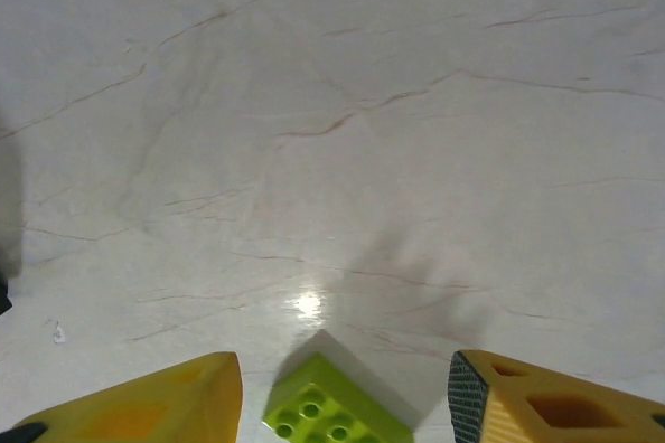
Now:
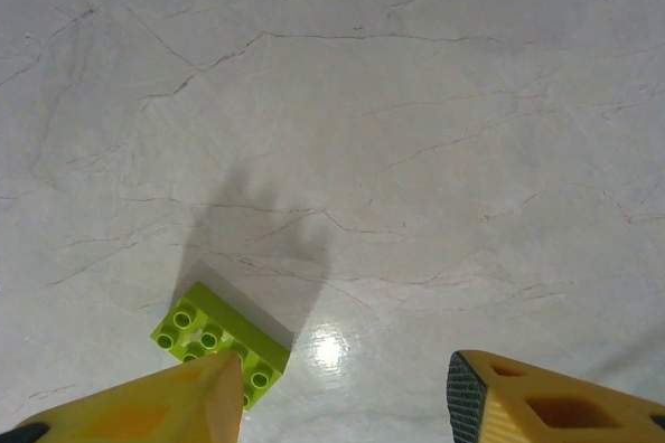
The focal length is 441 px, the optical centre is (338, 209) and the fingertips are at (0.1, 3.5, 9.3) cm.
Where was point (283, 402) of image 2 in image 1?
out of view
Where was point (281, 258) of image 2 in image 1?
[424, 336]
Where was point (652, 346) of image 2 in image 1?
out of view
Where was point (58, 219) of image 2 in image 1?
[147, 269]
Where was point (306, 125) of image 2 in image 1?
[489, 190]
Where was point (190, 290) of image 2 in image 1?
[306, 361]
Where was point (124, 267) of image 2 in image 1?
[226, 330]
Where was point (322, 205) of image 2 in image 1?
[489, 283]
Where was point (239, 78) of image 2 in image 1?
[413, 124]
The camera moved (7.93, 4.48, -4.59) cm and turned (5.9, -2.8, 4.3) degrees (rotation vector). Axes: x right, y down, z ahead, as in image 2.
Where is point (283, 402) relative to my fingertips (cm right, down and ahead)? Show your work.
Same point in image 1: out of view, so can't triangulate
Depth ≈ 24.5 cm
Right of the camera = (x − centre x) × depth ÷ focal length = (283 − 338) × 24.5 ÷ 441 = -3.1 cm
Down from the camera = (y − centre y) × depth ÷ focal length = (402 − 209) × 24.5 ÷ 441 = 10.7 cm
Offset = (right, down, depth) − fingertips = (-3.1, 10.7, 24.5) − (0.1, 3.5, 9.3) = (-3.2, 7.2, 15.2) cm
Between the fingers? no
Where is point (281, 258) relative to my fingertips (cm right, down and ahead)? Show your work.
Same point in image 1: (424, 336)
Lens distortion: small
Without the rotation = (424, 336) rotated by (-5.9, 2.8, -4.3) degrees = (462, 381)
Disparity in x = 462 − 281 = 181 px
Pixels from centre = 462 − 338 = 124 px
Depth = (focal length × move right − pixels from centre × move ahead) ÷ disparity = (441 × 7.93 − 124 × (-4.59)) ÷ 181 = (3497.13 − (-569.16)) ÷ 181 = 4066.29 ÷ 181 = 22.5 cm
Right of the camera = (x − centre x) × depth ÷ focal length = (281 − 338) × 22.5 ÷ 441 = -2.9 cm
Down from the camera = (y − centre y) × depth ÷ focal length = (258 − 209) × 22.5 ÷ 441 = 2.5 cm
Offset = (right, down, depth) − fingertips = (-2.9, 2.5, 22.5) − (0.1, 3.5, 9.3) = (-3.0, -1.0, 13.2) cm
Between the fingers? no
